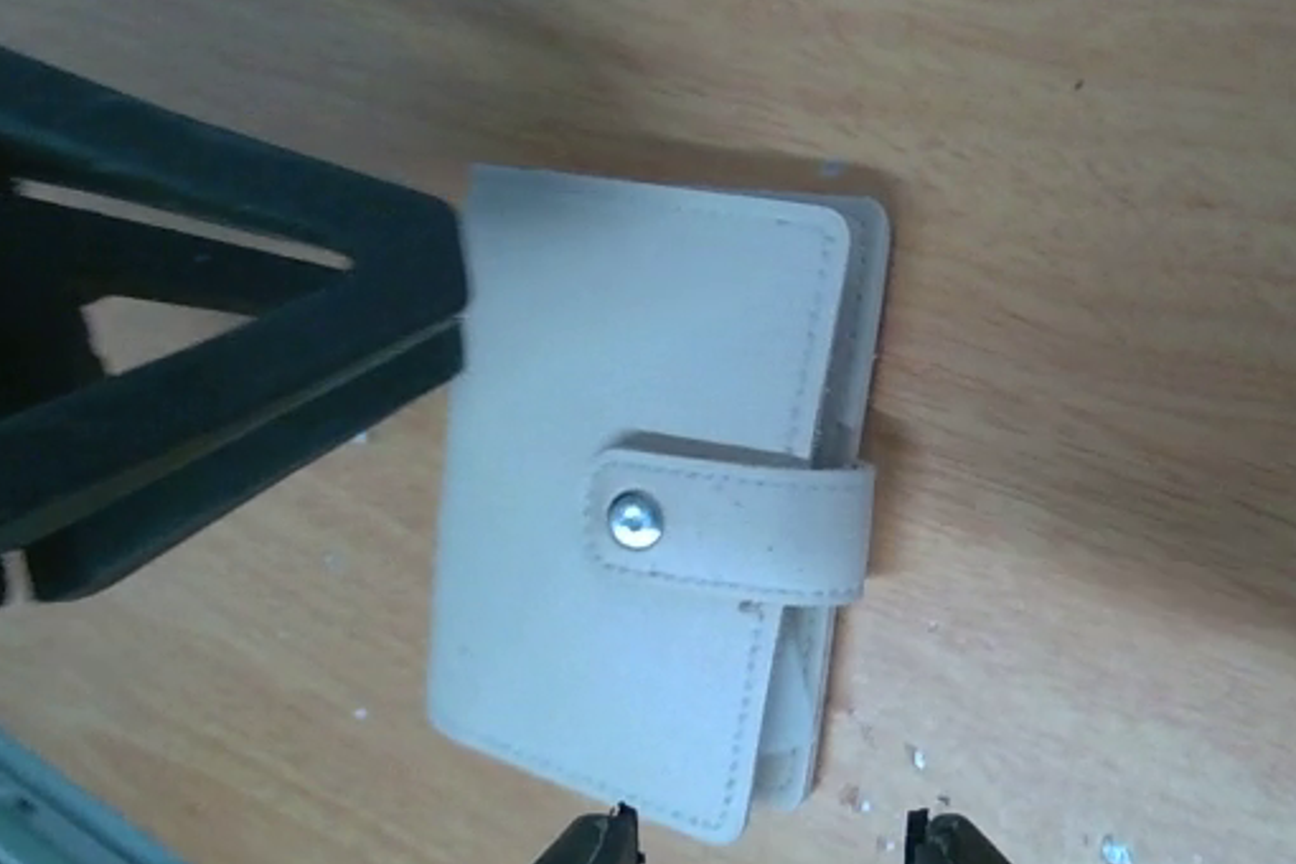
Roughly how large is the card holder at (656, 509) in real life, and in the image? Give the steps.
True span: about 10.2 cm
Edges: (633, 803), (681, 190)
Span in pixels = sqrt((681 - 633)^2 + (803 - 190)^2) = 615 px
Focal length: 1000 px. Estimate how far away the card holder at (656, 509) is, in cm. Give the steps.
Depth = focal length * true span / span in pixels = 1000 * 10.2 / 615 = 16.6 cm
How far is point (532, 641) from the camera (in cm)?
17.6
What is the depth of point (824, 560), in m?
0.151
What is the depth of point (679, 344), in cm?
15.7
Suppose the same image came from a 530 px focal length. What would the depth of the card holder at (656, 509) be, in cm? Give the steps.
Depth = focal length * true span / span in pixels = 530 * 10.2 / 615 = 8.8 cm
